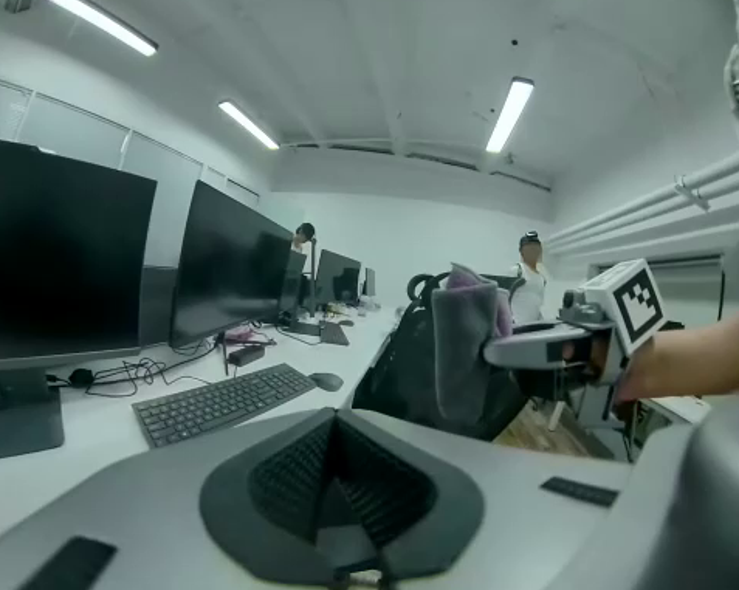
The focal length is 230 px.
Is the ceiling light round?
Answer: No, the ceiling lights are long and straight.
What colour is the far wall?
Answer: White
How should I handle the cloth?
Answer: Pinch it gently and keep it clear of the chair.
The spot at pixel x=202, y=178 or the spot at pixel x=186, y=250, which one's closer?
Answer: the spot at pixel x=186, y=250
